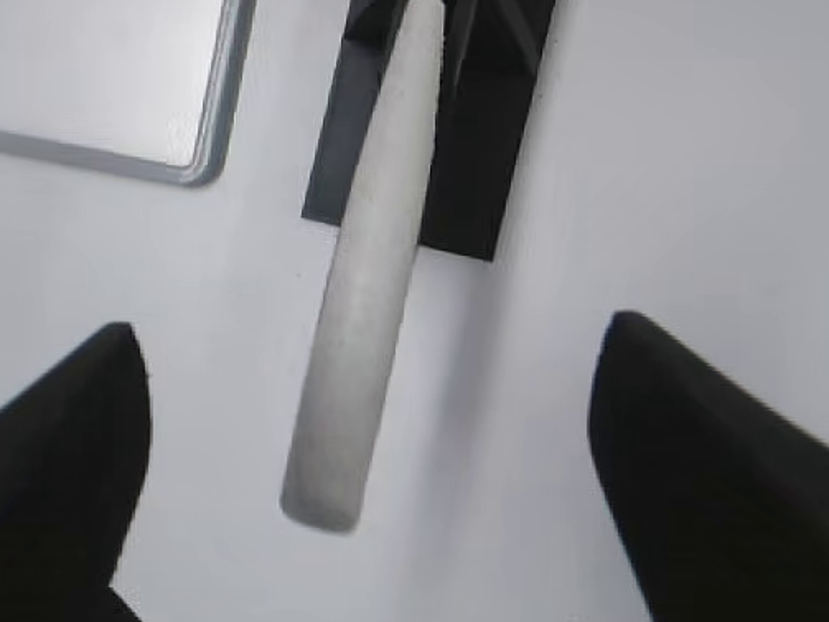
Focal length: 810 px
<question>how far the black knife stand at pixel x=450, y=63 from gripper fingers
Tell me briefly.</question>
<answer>The black knife stand at pixel x=450, y=63 is 10.2 cm away.</answer>
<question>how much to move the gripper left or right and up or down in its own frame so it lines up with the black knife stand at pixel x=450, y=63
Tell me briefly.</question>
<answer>The gripper should go 2.1 cm right and 2.4 cm up.</answer>
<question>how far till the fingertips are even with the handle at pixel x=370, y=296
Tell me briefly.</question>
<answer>That'd be 5.9 cm.</answer>
